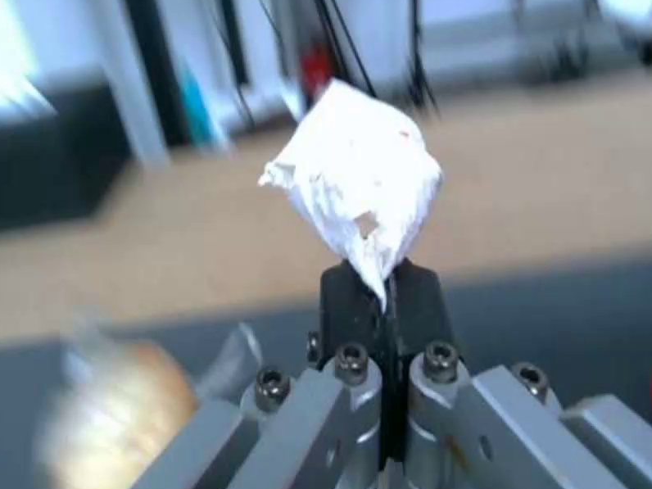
How much distance separates the camera from the spot at pixel <43, 346>?
A) 329 millimeters B) 1223 millimeters C) 171 millimeters D) 634 millimeters
Answer: A) 329 millimeters
which one is more distant the crumpled white tissue near <356, 178> or the spot at pixel <387, 88>
A) the crumpled white tissue near <356, 178> B) the spot at pixel <387, 88>
Answer: B) the spot at pixel <387, 88>
Looking at this photo, what's the depth of the spot at pixel <206, 176>?
A) 494 millimeters B) 744 millimeters C) 1120 millimeters D) 1687 millimeters
Answer: A) 494 millimeters
Estimate how far from the lens the spot at pixel <144, 391> is.
A) 218 millimeters B) 363 millimeters C) 131 millimeters
Answer: A) 218 millimeters
Now find how far the spot at pixel <477, 43> is from the crumpled white tissue near <356, 178>.
A) 1777 millimeters B) 4358 millimeters C) 6825 millimeters D) 2783 millimeters
Answer: D) 2783 millimeters
At what distance from the camera does the spot at pixel <477, 43> appear?
A) 1753 millimeters B) 2550 millimeters
Answer: B) 2550 millimeters
